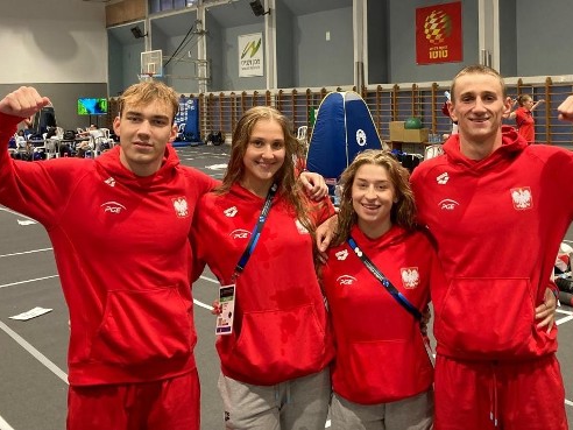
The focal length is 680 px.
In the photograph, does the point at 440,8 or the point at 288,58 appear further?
the point at 288,58

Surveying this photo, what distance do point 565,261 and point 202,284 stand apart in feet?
13.8

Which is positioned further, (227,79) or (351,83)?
(227,79)

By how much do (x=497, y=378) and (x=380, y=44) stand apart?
22.6m

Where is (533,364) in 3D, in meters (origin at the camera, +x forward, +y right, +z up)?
(2.54, 0.93, -0.56)

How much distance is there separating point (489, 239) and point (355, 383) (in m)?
0.78

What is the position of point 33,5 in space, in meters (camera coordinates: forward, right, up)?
(35.14, -12.78, 10.59)

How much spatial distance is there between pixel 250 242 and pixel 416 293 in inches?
28.1

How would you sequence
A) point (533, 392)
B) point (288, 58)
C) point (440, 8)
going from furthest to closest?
1. point (288, 58)
2. point (440, 8)
3. point (533, 392)

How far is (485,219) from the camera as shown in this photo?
2.58 m

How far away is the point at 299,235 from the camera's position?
2842mm

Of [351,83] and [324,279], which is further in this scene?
[351,83]

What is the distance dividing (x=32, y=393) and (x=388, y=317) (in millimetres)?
3415

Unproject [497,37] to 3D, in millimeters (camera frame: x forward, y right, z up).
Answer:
(19631, 6138, 5143)

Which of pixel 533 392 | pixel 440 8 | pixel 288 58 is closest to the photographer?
pixel 533 392

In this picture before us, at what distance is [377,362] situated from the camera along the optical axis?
2.74 meters

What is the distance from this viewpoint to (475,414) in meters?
2.54

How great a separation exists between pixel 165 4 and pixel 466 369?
111ft

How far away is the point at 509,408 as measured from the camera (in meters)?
2.52

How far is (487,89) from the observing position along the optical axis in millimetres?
2571

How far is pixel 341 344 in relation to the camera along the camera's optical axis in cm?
285

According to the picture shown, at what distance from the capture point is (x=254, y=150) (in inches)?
112

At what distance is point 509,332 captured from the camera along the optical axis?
2477mm
